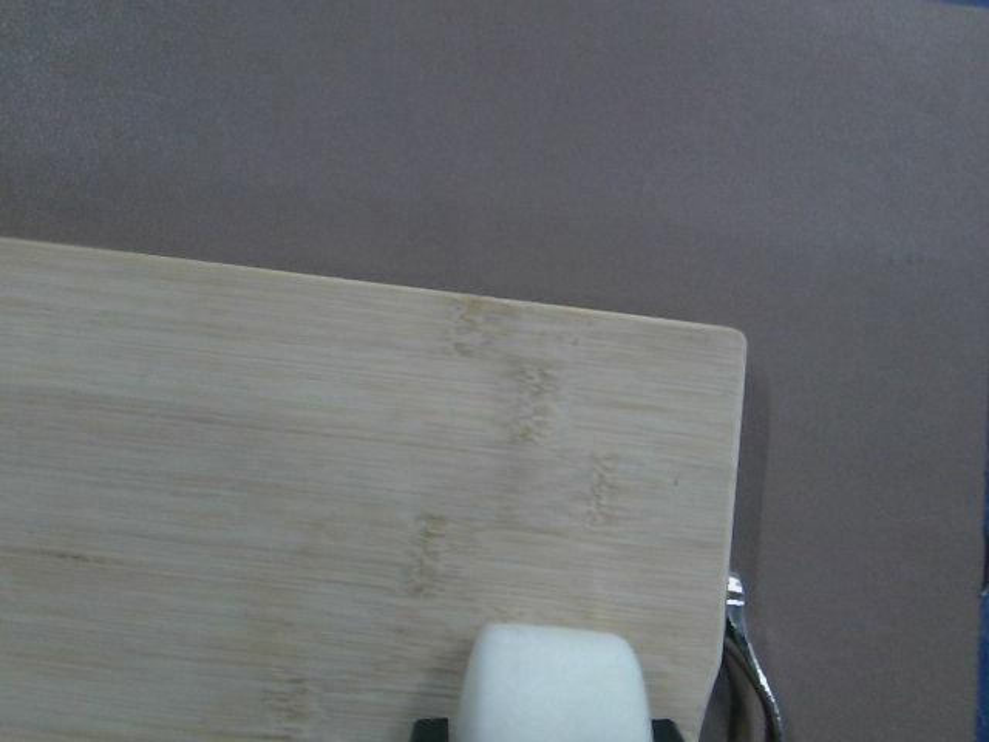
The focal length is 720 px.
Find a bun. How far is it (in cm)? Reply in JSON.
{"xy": [553, 682], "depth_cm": 13.9}
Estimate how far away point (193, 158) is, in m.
0.19
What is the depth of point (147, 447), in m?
0.17
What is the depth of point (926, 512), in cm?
18.9
